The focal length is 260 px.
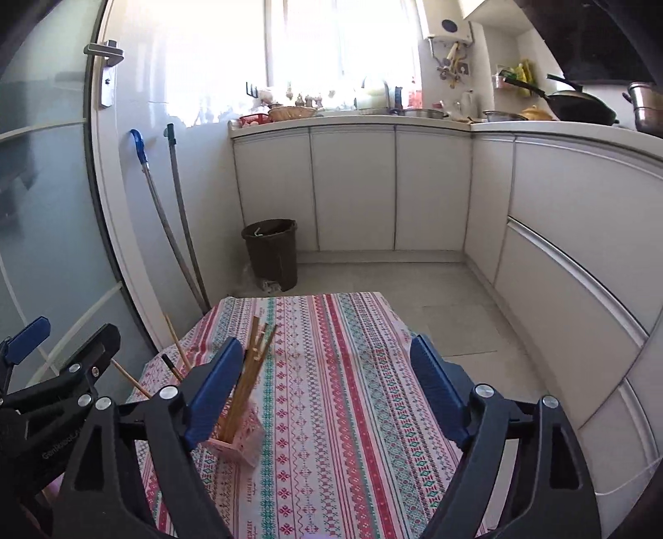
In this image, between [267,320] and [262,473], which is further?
[267,320]

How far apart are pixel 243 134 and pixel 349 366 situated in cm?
115.7

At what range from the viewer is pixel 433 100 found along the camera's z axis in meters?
1.31

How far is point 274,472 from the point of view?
0.28 m

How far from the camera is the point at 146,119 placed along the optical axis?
0.52 m

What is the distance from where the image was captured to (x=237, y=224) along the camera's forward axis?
48.80 inches

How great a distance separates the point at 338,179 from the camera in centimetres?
116.9

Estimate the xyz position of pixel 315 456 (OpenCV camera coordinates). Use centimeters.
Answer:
(-1.7, 26.2, 30.0)

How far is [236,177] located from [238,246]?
366 mm

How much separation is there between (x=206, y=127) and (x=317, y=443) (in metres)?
1.15

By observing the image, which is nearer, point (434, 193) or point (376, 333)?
point (376, 333)

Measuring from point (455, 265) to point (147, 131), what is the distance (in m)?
1.54

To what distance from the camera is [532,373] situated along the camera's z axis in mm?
611

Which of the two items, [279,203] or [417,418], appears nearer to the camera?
[417,418]

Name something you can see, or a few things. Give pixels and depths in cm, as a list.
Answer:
- pale cluttered countertop [352, 120]: 101.2 cm
- dark brown plastic bin [271, 253]: 108.1 cm

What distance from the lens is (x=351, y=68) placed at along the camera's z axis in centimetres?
135.1

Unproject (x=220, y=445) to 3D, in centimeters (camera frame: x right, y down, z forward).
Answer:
(-12.5, 20.0, 23.0)

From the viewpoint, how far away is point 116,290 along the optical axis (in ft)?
1.33
